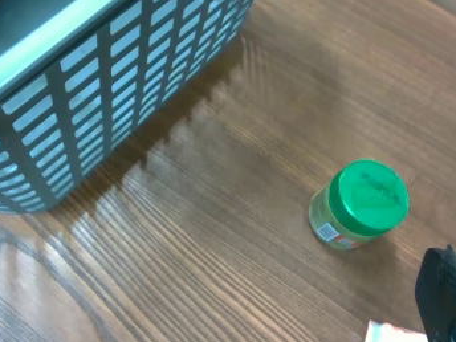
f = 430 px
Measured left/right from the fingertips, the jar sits 0.14 meters to the right.
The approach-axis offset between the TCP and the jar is 0.23 meters.
